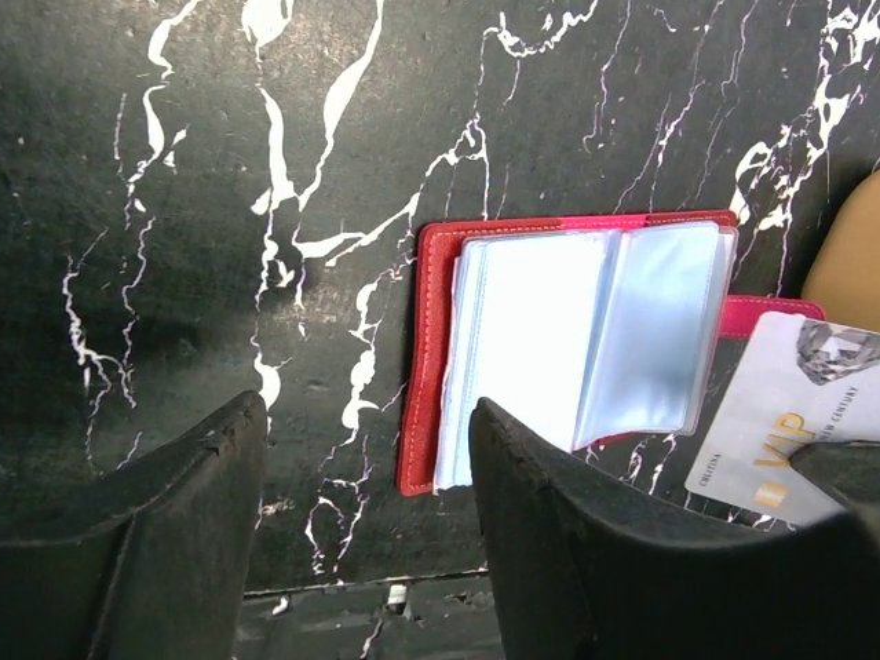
<question>How far are the gripper fingertips from the card at (833, 383)?
A. 15.2 centimeters B. 7.0 centimeters C. 1.5 centimeters D. 3.2 centimeters</question>
<answer>A. 15.2 centimeters</answer>
